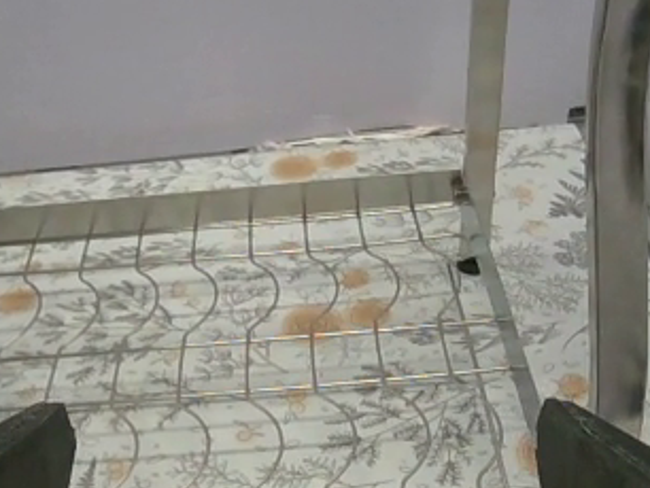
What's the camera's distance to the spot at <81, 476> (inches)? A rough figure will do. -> 19 inches
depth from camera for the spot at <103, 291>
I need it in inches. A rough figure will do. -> 24 inches
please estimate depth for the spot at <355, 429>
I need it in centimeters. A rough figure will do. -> 49 centimeters
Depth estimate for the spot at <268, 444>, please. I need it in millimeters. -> 486 millimeters
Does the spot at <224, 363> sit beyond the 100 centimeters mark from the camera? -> no
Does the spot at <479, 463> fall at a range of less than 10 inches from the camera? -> no
